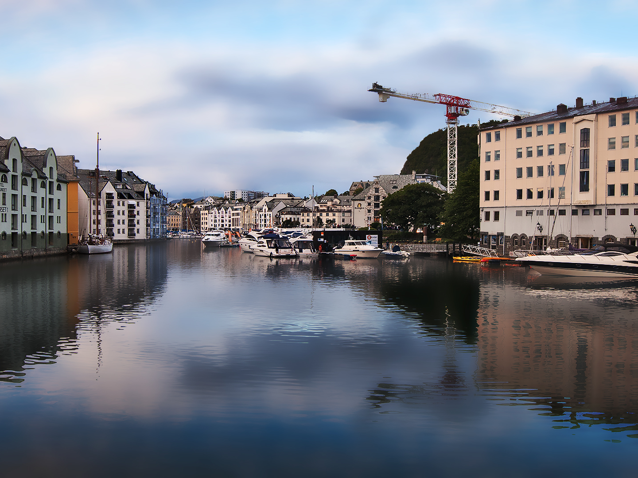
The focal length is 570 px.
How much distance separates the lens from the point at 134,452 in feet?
40.1

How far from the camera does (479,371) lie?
18.3 m

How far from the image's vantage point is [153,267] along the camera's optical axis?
70386 mm

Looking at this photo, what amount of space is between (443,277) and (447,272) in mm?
6708

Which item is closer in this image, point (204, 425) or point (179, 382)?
point (204, 425)

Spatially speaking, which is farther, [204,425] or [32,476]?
[204,425]

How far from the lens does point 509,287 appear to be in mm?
45469

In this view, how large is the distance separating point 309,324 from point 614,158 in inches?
2463

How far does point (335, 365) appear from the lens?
1932 centimetres

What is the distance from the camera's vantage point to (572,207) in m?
77.7

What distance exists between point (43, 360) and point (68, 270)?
44752mm

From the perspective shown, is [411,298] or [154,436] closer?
[154,436]

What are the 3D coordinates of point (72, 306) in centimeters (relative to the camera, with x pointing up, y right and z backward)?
(-395, -1427, -3364)

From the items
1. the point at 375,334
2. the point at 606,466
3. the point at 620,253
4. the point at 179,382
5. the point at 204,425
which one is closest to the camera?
the point at 606,466

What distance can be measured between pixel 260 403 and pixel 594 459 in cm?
814

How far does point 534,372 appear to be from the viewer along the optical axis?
59.3ft

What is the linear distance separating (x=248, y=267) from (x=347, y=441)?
59143 millimetres

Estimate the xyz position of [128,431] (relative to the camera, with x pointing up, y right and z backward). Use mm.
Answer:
(-4457, -4388, -13305)

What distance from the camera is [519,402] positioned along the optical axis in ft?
49.3

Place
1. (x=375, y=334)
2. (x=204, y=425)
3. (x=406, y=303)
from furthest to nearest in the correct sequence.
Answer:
(x=406, y=303) > (x=375, y=334) > (x=204, y=425)

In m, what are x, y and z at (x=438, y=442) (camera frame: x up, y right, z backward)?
(-4.50, 2.64, -12.33)

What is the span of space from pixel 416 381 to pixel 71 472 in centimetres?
981

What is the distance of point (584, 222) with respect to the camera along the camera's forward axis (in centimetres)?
7679
